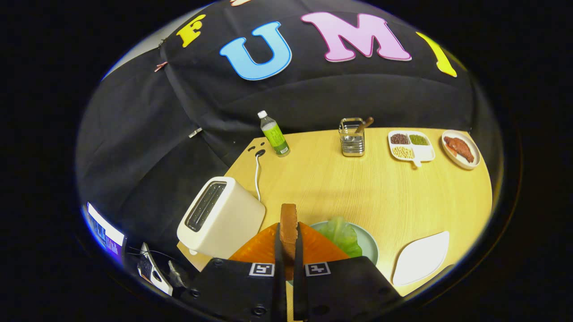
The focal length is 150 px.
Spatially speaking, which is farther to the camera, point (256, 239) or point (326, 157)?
point (326, 157)

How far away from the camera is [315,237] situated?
0.108m

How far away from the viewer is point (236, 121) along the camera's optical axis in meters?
0.806

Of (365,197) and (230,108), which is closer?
(365,197)

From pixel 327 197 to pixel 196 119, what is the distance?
0.945m

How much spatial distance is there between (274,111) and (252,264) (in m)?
0.726

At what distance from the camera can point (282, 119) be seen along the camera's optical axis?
706 millimetres

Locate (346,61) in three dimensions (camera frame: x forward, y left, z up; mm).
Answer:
(380, -208, 453)

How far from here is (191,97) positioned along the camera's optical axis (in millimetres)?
688

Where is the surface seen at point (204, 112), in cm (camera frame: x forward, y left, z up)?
(77.0, 55.8, 40.5)

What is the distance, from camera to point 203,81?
59.3 cm

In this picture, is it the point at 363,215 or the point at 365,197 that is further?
the point at 365,197

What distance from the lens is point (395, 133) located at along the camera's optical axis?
0.438m

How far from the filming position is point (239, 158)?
2.441 feet

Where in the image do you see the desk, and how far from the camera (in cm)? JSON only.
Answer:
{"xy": [349, 188], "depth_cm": 37.4}

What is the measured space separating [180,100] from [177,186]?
25.39 inches

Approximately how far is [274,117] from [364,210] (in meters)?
0.631

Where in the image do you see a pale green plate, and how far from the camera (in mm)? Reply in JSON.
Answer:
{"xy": [369, 246], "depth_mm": 220}

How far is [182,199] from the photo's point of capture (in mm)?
729
